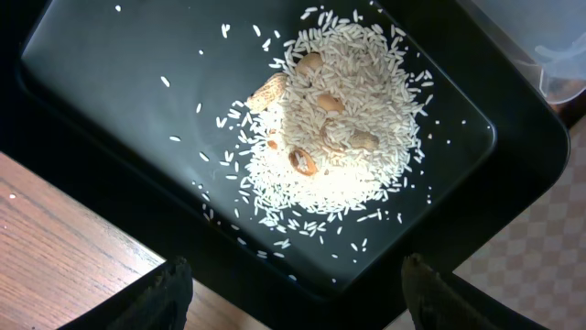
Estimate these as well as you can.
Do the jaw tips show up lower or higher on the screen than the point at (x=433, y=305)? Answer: higher
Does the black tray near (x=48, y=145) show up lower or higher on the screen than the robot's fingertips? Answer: higher
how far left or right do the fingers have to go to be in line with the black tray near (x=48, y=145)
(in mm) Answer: 132 millimeters left
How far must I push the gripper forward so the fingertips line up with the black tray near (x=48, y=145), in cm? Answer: 7.6 centimeters
